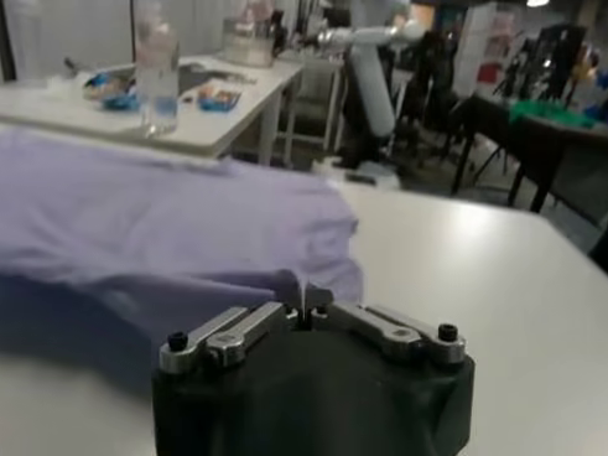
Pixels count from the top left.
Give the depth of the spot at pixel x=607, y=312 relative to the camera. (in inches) 17in
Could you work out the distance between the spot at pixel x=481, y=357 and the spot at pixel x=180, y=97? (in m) 1.06m
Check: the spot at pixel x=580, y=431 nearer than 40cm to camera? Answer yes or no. yes
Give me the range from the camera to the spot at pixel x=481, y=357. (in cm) 34cm
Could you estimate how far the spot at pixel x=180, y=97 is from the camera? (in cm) 115cm
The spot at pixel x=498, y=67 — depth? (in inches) 189in
